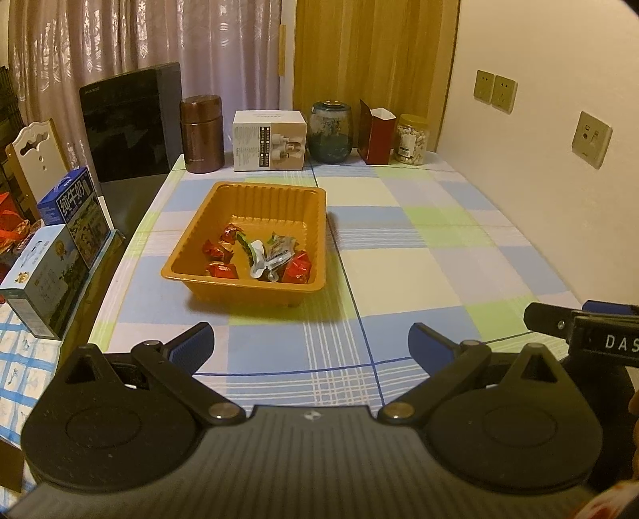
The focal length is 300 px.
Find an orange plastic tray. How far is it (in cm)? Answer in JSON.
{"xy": [264, 209], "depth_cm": 57.1}
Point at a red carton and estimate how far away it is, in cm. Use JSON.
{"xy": [376, 123], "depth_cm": 73.1}
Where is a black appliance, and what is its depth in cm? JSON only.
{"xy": [131, 110], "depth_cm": 76.3}
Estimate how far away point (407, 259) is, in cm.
50.6
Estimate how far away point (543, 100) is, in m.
0.45
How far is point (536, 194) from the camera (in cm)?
53.4
